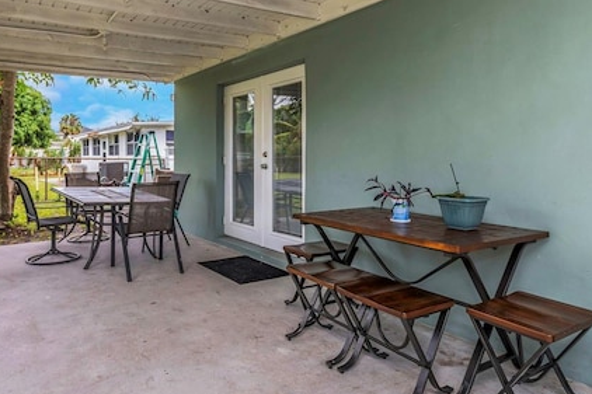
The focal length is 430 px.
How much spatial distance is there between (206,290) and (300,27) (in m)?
2.62

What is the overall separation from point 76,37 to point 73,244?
8.88 ft

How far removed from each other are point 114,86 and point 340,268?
786 centimetres

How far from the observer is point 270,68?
458cm

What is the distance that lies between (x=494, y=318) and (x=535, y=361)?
8.3 inches

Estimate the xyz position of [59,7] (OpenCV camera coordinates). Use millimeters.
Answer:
(-2113, -1691, 3501)

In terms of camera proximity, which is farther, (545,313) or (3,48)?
(3,48)

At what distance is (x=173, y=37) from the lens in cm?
432

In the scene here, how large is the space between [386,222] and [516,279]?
2.61ft

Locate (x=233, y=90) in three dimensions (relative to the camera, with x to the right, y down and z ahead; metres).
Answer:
(-0.82, -1.38, 5.37)

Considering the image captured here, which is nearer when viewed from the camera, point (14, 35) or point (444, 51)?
point (444, 51)

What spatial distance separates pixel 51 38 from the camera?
419 cm

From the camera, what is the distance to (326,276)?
8.76 ft

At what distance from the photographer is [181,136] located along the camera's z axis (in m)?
6.40

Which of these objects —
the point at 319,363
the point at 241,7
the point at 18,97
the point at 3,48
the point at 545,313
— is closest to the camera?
the point at 545,313

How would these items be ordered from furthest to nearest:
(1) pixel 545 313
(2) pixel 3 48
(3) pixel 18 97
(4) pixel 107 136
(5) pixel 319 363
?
1. (4) pixel 107 136
2. (3) pixel 18 97
3. (2) pixel 3 48
4. (5) pixel 319 363
5. (1) pixel 545 313

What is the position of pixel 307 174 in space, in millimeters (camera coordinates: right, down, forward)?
(98, -226, 4157)

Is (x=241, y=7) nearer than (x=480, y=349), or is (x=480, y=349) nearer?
(x=480, y=349)

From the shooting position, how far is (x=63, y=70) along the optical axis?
227 inches

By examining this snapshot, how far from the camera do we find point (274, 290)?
382cm

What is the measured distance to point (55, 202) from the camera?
8.91m

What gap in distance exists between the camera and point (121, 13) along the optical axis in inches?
142

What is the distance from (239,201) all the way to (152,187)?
1571 mm
